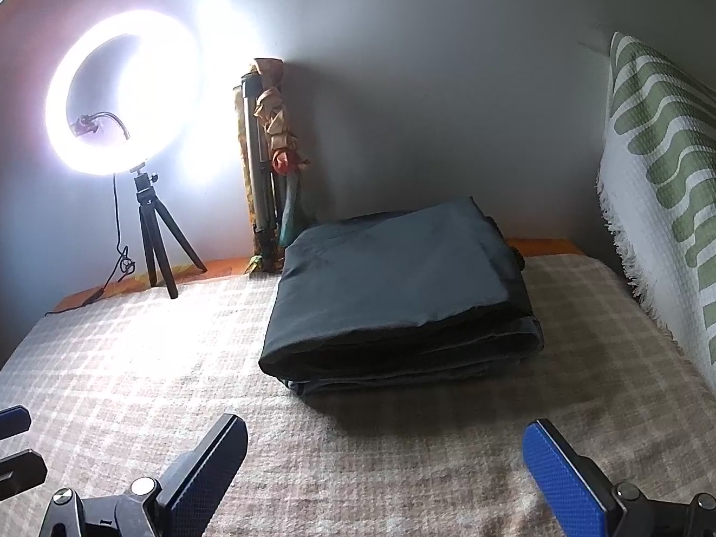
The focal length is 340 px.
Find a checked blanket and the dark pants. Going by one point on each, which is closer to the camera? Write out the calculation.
Checked blanket: at (380, 511), depth ≈ 19.5 cm
Dark pants: at (400, 290), depth ≈ 27.4 cm
Depths: 19.5 < 27.4
Closer to the camera: checked blanket
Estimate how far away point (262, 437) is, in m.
0.245
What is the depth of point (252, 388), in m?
0.290
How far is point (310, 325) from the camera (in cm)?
25.5
